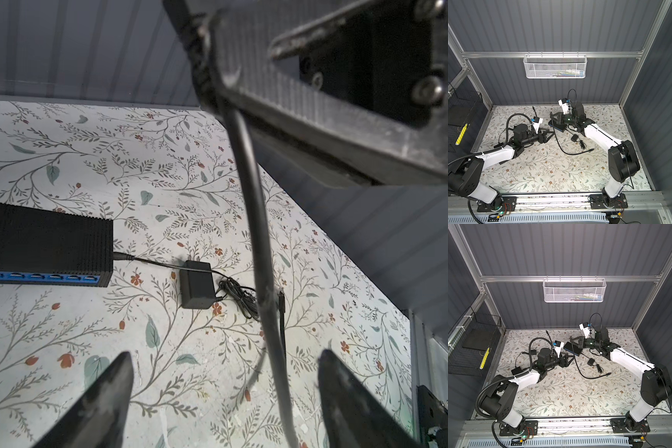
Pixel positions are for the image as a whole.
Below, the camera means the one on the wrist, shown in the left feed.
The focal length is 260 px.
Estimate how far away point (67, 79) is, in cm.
44.1
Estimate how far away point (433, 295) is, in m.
0.595
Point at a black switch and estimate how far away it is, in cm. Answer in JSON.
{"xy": [15, 234], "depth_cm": 23.3}
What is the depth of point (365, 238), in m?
0.636
